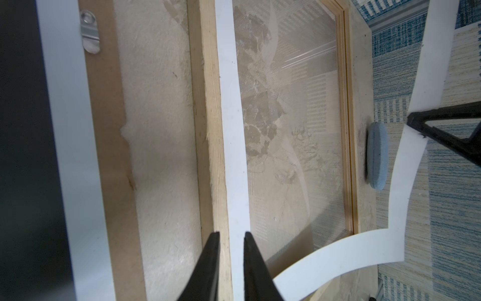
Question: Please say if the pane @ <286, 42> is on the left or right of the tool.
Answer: Should be right.

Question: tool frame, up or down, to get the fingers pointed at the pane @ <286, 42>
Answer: For pointing at the pane @ <286, 42>, the required vertical shift in the gripper's own frame is up.

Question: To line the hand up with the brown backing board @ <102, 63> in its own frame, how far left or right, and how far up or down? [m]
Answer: To center the brown backing board @ <102, 63> on the tool axis, the gripper moves 0.076 meters left and 0.084 meters up.

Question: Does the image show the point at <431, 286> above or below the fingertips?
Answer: In the image, the point at <431, 286> is below the fingertips.

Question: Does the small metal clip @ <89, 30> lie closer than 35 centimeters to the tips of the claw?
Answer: Yes

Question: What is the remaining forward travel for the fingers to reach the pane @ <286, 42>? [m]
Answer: Around 0.195 meters to go.

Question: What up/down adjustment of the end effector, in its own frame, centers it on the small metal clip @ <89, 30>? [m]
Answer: The TCP, moving up or down in the gripper's frame to center on the small metal clip @ <89, 30>, needs to go 0.100 meters up.

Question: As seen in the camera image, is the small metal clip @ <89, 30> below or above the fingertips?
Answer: The small metal clip @ <89, 30> appears above the fingertips in the camera image.

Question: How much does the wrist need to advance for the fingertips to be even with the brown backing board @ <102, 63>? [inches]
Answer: It's 2.0 inches.

